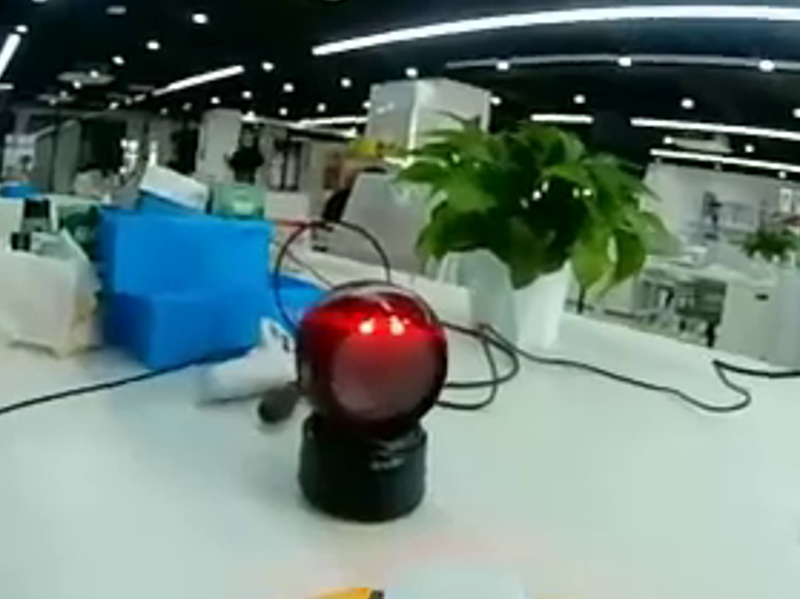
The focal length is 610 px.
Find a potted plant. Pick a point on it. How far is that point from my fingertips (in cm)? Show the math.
Where the fingertips would meet: at (524, 557), depth ≈ 12.8 cm
Potted plant: at (540, 210), depth ≈ 75.3 cm
Forward = object depth − fingertip depth = 75.3 − 12.8 = 62.5 cm
Right of the fingertips ≈ 7.3 cm
Down from the fingertips ≈ -18.0 cm
Total distance = √(forward² + right² + down²) = √(62.5² + 7.3² + (-18.0)²) = 65.4 cm
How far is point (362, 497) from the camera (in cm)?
33.9
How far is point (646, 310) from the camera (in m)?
4.271
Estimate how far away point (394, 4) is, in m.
4.514
